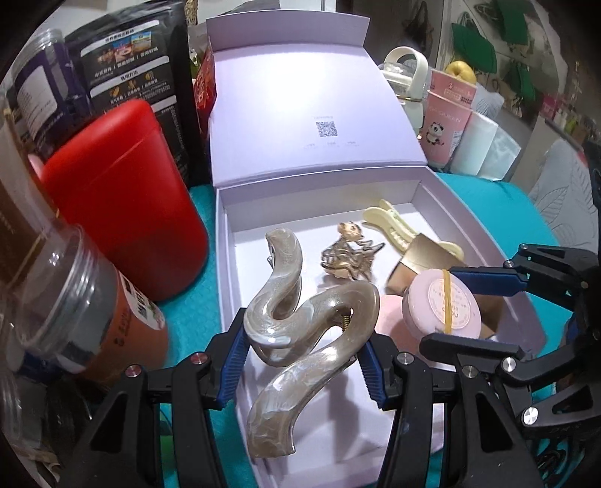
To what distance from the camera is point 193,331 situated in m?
0.163

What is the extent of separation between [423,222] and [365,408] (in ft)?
0.668

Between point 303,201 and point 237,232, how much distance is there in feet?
0.234

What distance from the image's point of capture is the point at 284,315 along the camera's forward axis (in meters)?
0.108

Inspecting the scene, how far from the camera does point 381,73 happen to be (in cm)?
22.4

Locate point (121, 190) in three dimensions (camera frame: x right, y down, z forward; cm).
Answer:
(-10.5, -3.8, 10.2)

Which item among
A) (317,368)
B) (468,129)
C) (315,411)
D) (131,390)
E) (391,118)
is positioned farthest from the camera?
(468,129)

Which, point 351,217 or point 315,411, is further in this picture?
point 351,217

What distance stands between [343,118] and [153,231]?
20.2 cm

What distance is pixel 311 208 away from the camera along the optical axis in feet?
0.734

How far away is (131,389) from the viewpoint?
0.173 feet

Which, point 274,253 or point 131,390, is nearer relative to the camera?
point 131,390

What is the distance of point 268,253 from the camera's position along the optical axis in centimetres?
20.8

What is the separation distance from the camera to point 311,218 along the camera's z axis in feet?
0.765

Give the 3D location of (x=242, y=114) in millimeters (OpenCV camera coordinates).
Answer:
(-55, -136, 190)

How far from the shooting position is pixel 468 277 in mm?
118

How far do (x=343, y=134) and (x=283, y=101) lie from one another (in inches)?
2.81

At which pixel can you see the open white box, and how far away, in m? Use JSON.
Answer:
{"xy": [484, 240], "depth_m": 0.160}
